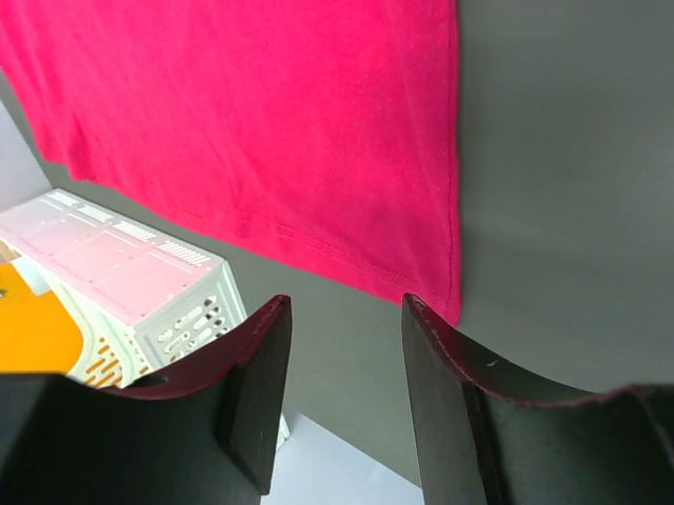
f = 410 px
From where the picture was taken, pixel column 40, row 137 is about 413 mm away.
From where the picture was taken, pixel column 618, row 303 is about 153 mm away.
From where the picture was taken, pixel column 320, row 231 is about 234 mm away.
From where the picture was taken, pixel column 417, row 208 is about 184 mm away.
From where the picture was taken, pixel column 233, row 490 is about 80 mm away.
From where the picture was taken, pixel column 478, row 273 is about 185 mm away.
